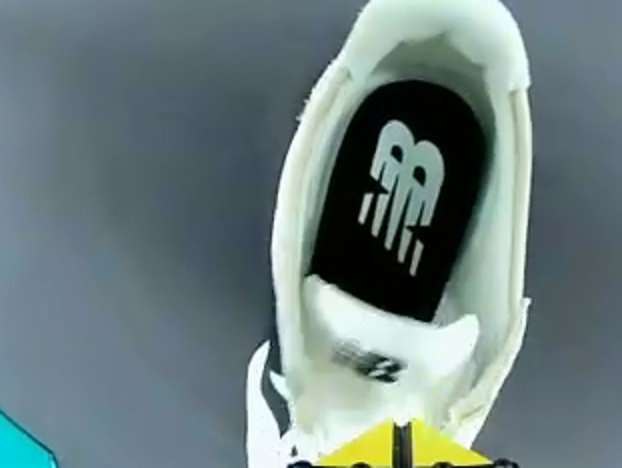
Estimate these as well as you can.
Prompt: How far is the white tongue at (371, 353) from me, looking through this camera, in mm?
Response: Around 111 millimetres.

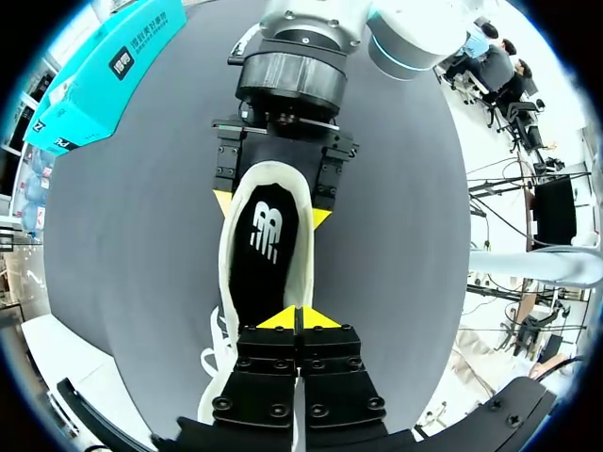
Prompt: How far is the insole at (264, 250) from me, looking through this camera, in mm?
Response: Around 197 millimetres.

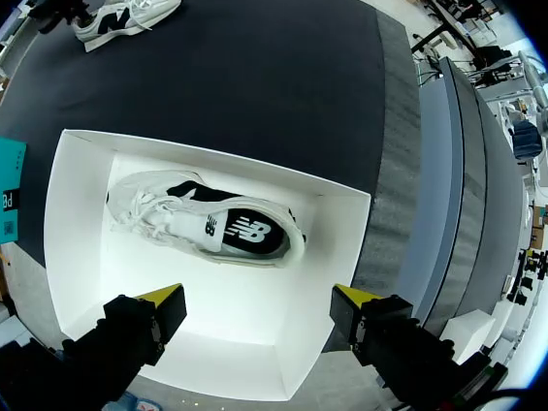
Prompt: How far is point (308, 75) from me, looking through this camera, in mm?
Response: Around 327 millimetres.

